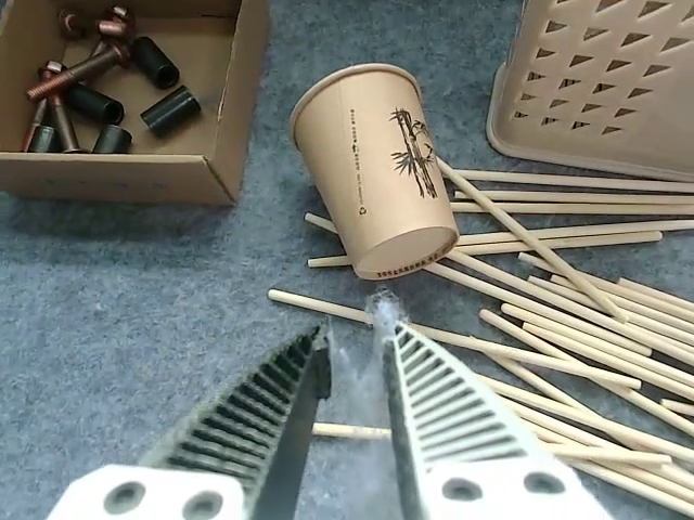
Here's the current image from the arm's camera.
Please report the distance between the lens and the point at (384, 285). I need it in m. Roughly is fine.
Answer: It's about 0.27 m away.
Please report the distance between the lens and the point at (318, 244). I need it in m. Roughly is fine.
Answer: It's about 0.29 m away.
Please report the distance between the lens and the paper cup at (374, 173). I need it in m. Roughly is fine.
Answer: It's about 0.22 m away.
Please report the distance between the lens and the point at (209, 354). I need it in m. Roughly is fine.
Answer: It's about 0.27 m away.
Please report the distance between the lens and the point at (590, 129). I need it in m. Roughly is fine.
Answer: It's about 0.26 m away.
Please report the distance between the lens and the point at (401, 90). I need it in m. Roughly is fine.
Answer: It's about 0.24 m away.
